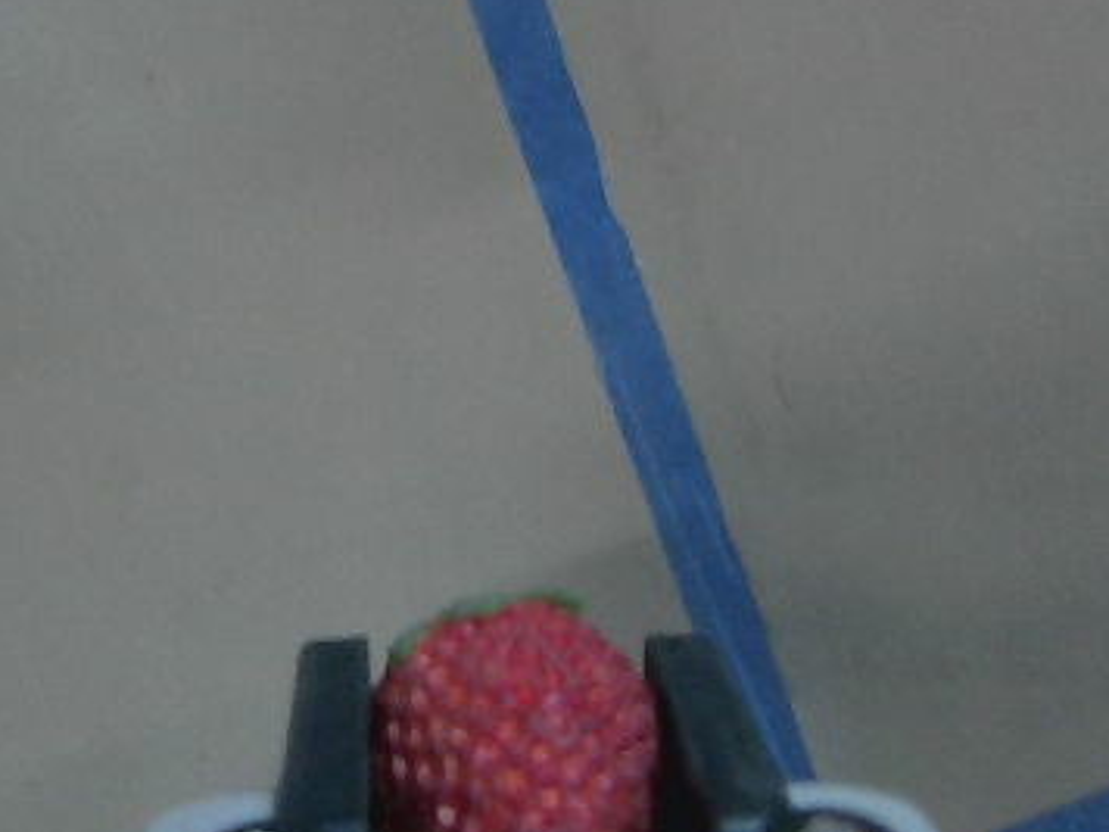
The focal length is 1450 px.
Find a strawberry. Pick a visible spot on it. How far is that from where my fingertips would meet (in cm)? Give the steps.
Where the fingertips would meet: at (506, 731), depth ≈ 16.0 cm
Strawberry: at (512, 718), depth ≈ 13.2 cm
Forward = object depth - fingertip depth = 13.2 - 16.0 = -2.8 cm
Right of the fingertips ≈ -0.2 cm
Down from the fingertips ≈ -1.1 cm
Distance = √(forward² + right² + down²) = √((-2.8)² + (-0.2)² + (-1.1)²) = 3.0 cm
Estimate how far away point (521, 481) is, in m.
0.207
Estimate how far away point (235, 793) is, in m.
0.213
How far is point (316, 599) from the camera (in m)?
0.208
